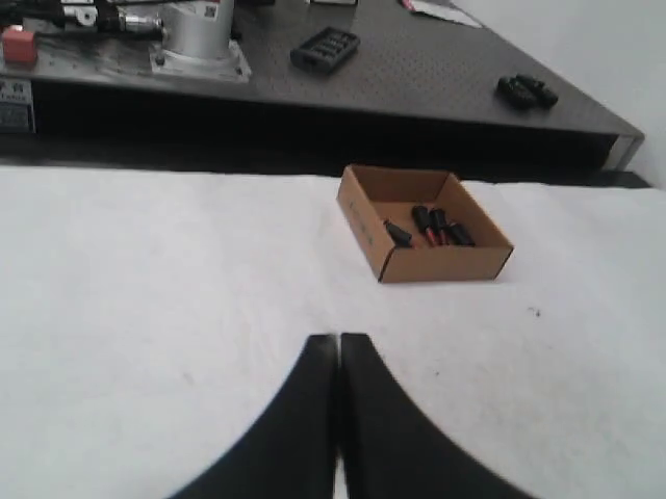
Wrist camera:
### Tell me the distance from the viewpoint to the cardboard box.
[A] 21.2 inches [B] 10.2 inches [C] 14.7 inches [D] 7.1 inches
[A]

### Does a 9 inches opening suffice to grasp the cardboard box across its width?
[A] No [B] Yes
[B]

